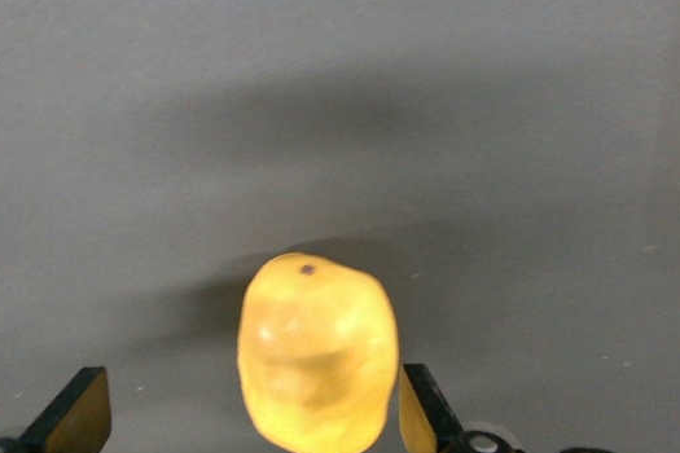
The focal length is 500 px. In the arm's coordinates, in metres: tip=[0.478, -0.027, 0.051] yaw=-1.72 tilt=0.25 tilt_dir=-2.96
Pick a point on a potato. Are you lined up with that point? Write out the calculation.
Potato: at (316, 356)
Going straight down, the gripper lands at: (255, 383)
Error right in the image: about 0.020 m
Error up in the image: about 0.014 m
Image right, in the arm's axes = (cos(yaw), sin(yaw)) = (cos(-1.72), sin(-1.72)) = (-0.149, -0.989)
Image up, in the arm's axes = (-sin(yaw), cos(yaw)) = (0.989, -0.149)
Move = error right * image right + error up * image up = 0.020 * (-0.149, -0.989) + 0.014 * (0.989, -0.149) = (0.011, -0.022) m
Target = tip + move = (0.478, -0.027) + (0.011, -0.022) = (0.489, -0.049) m
Distance to move = sqrt(0.011^2 + (-0.022)^2) = 0.025 m
Lined up (within 0.02 m)? 0.025 >= 0.02, so no
